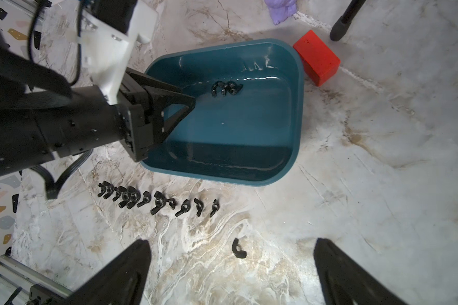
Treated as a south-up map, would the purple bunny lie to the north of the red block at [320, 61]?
no

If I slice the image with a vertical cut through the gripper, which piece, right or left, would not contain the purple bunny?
left

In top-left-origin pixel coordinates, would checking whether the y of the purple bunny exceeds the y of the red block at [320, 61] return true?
no

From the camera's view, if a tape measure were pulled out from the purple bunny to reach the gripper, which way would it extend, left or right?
left

